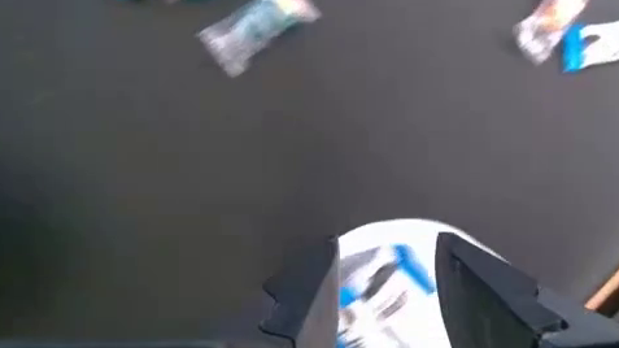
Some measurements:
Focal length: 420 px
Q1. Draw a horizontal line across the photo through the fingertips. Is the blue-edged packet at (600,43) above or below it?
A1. above

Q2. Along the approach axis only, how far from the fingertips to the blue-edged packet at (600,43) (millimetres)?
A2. 253 mm

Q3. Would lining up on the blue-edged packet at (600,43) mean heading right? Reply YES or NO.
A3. YES

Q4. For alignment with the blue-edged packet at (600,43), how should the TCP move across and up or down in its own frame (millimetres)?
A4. right 186 mm, up 40 mm

